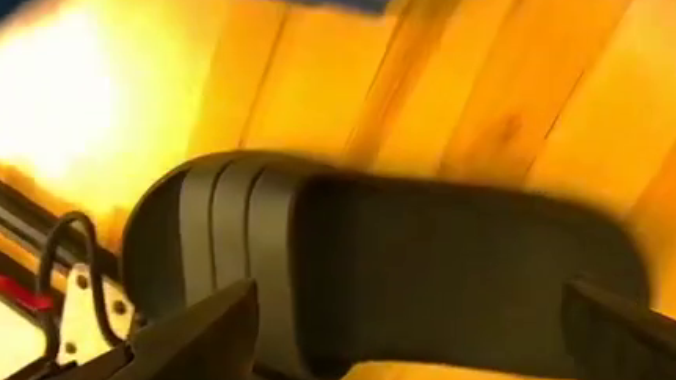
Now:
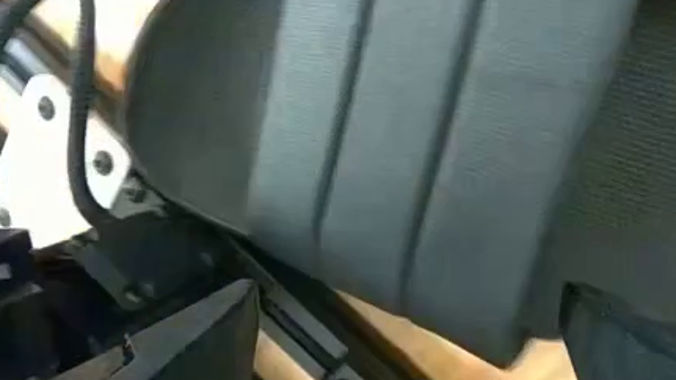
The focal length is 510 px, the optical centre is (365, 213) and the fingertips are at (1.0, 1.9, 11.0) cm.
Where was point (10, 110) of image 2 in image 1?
[63, 286]
